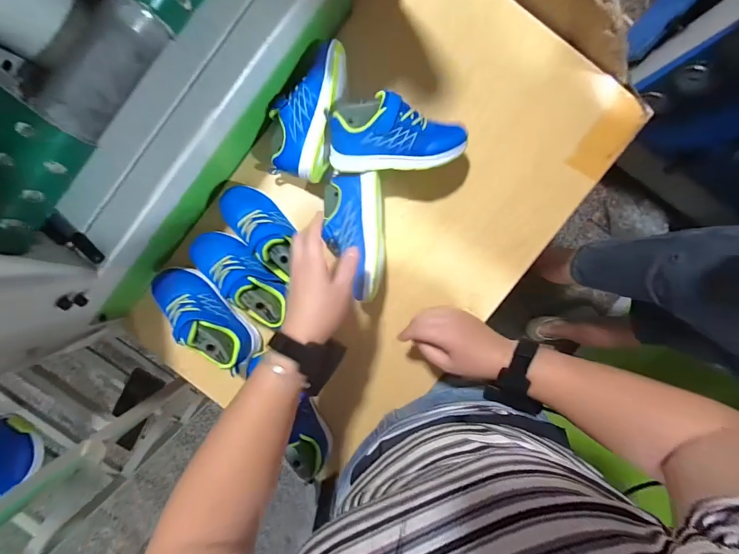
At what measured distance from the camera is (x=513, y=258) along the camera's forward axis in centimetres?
56.3

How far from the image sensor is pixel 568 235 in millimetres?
1344

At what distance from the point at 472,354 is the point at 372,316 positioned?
188mm

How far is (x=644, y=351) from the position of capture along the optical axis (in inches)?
35.94

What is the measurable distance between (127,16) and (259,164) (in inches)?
10.34

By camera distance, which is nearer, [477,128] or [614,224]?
[477,128]

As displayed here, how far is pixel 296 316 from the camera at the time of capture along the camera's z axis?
0.385 m

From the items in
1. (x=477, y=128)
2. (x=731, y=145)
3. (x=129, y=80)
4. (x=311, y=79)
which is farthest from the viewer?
(x=731, y=145)

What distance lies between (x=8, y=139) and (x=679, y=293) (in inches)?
36.18

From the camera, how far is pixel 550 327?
1207mm

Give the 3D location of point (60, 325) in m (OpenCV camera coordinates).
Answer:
(-0.399, 0.062, 0.441)

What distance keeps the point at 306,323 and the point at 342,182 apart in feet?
0.772

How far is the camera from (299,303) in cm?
38.9

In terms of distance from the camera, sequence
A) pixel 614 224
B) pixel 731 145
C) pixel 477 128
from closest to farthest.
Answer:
pixel 477 128 < pixel 731 145 < pixel 614 224

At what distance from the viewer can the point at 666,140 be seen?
106.9 cm

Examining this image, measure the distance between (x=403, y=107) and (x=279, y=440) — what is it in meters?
0.435

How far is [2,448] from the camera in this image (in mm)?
466

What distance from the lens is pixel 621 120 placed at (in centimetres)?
55.9

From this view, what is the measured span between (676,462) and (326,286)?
0.370 m

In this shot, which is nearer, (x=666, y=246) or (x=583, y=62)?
(x=583, y=62)

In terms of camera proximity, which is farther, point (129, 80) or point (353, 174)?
point (353, 174)

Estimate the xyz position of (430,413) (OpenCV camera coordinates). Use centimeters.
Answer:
(7.8, 17.7, 46.1)

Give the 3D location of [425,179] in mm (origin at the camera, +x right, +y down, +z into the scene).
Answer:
(91, -161, 576)
